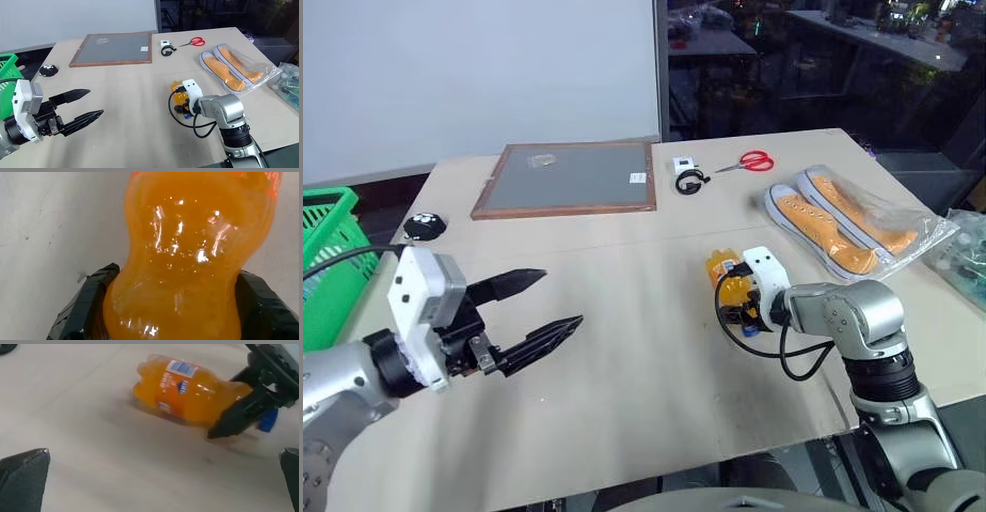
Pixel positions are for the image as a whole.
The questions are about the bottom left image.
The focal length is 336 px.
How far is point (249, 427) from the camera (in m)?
0.36
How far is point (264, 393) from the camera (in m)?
0.30
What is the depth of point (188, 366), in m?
0.35
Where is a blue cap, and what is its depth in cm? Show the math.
Location: (269, 418)
Edges: (262, 430), (273, 408)
Span in the image = √((273 − 262)² + (430 − 408)²) = 25 px
True span ≈ 2.4 cm
Depth = focal length × true span ÷ span in the image = 336 × 2.4 ÷ 25 = 32.3 cm
